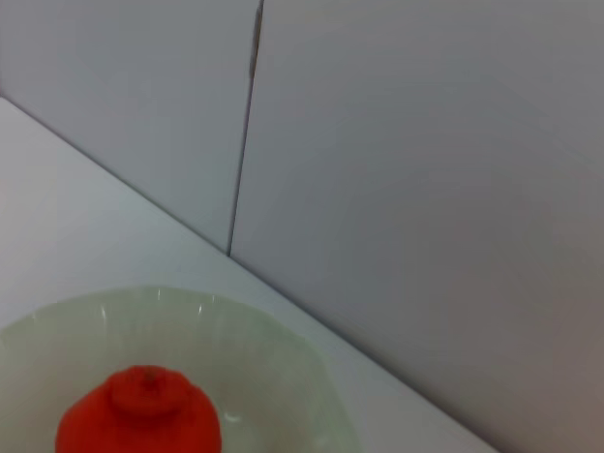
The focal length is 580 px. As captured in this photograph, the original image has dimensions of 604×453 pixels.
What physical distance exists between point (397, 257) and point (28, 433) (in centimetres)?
24.6

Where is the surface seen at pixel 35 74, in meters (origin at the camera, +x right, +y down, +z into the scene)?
(-0.283, -0.162, 0.633)

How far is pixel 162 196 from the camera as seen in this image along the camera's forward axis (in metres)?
0.56

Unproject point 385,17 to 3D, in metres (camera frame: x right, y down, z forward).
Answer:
(0.049, -0.123, 0.346)

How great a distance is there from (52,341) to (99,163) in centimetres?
30.2

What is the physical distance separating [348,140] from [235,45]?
11.6 centimetres

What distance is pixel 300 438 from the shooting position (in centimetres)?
34.6

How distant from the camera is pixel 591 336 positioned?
0.33m

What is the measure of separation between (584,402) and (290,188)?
241 millimetres

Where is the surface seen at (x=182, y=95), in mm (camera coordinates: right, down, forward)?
(-99, -109, 489)

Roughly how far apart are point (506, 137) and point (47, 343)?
286 mm

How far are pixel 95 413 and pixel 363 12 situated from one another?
26.9cm

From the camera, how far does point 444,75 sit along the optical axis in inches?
13.17

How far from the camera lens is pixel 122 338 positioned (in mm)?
369

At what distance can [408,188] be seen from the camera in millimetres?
376

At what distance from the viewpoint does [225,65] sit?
44.5 cm

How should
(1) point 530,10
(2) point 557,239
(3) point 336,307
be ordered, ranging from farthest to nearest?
1. (3) point 336,307
2. (2) point 557,239
3. (1) point 530,10

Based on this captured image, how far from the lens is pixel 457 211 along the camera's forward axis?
359 millimetres

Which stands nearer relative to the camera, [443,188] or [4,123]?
[443,188]

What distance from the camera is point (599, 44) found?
27.9 cm

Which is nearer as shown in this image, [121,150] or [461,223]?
[461,223]

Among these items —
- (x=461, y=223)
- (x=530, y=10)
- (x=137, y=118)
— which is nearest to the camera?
(x=530, y=10)

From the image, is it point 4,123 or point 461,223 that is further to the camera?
point 4,123
